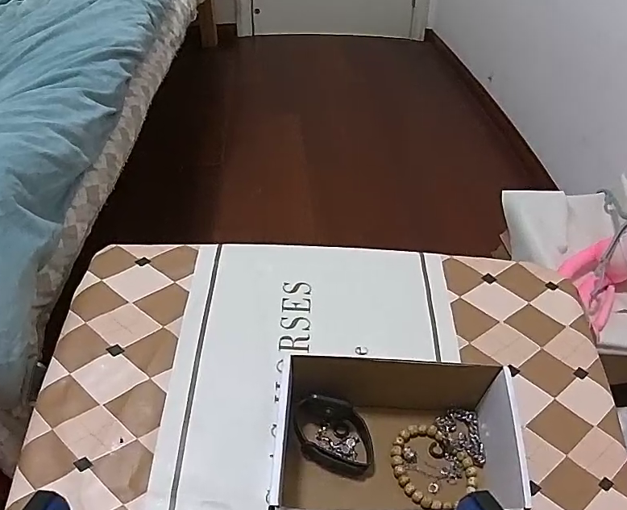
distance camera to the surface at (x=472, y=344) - 467 millimeters
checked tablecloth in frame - yes
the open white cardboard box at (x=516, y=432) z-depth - 324 millimeters
